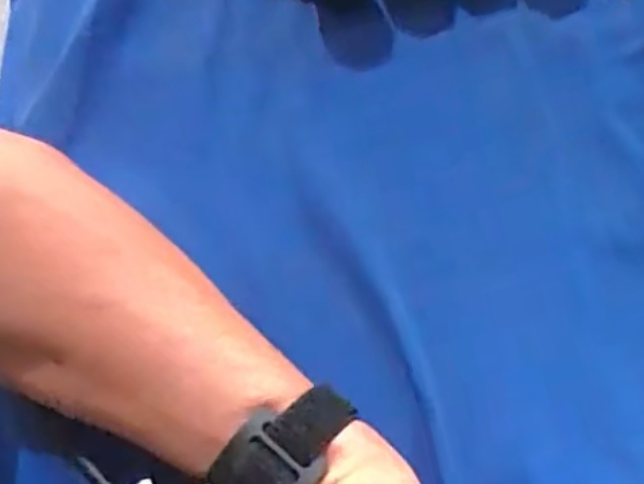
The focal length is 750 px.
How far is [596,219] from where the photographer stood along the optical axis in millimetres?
378

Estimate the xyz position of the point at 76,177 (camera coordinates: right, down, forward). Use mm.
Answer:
(-100, -27, 317)

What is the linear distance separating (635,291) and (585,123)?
92 mm

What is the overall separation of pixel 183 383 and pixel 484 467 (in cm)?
16.0

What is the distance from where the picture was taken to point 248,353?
303mm

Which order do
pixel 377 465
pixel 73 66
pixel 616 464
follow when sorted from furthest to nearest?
pixel 73 66
pixel 616 464
pixel 377 465

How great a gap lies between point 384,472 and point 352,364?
0.10 meters

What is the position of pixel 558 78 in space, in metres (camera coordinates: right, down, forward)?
(0.127, -0.087, 0.392)

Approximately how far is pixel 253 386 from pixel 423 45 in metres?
0.20

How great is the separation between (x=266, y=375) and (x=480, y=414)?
12.7 cm

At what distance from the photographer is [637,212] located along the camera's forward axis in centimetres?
37.8

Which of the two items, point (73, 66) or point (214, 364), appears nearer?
point (214, 364)

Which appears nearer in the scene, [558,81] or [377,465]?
[377,465]

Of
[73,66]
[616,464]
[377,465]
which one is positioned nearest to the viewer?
[377,465]

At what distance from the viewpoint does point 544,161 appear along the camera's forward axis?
0.38 meters

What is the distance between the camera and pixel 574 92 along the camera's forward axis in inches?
15.41

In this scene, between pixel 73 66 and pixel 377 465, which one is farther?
pixel 73 66

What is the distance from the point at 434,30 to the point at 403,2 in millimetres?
23

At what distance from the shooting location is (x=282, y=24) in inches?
15.30

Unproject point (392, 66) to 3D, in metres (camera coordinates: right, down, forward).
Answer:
(0.037, -0.090, 0.384)

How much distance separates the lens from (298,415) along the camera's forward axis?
0.29 meters

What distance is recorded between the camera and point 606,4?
0.39m

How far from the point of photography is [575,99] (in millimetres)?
391
